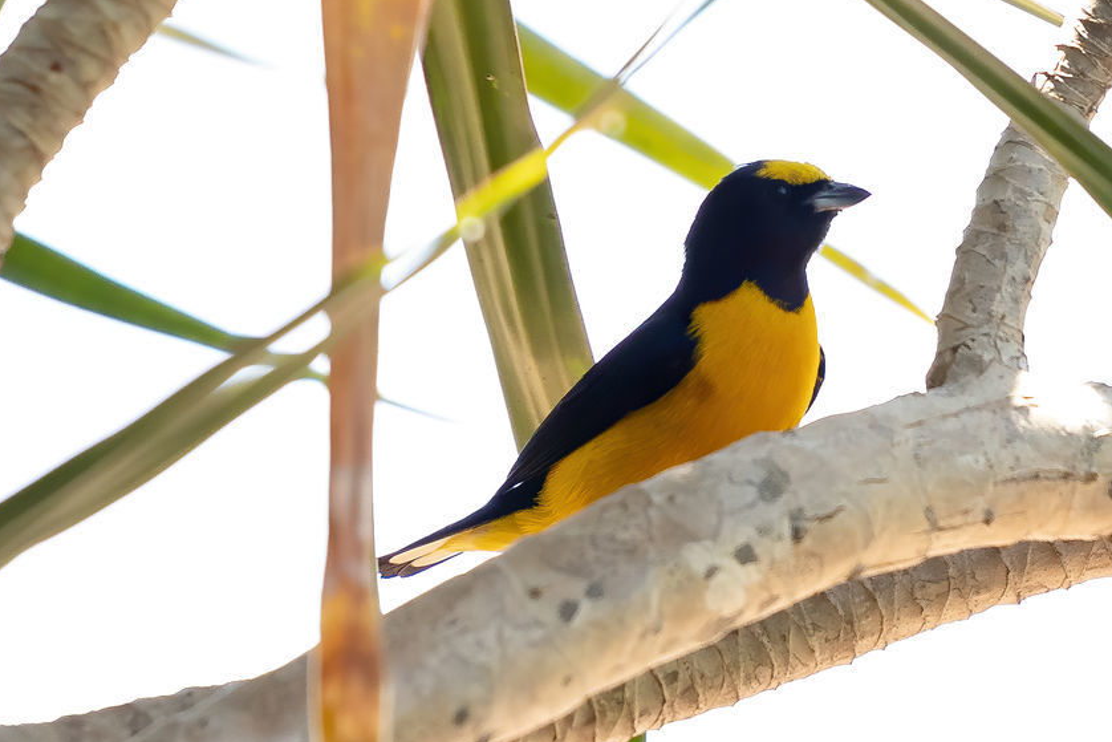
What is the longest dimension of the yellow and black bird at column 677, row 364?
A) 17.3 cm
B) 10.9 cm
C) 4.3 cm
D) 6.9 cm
B)

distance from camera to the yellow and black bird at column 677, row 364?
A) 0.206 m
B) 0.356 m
B)

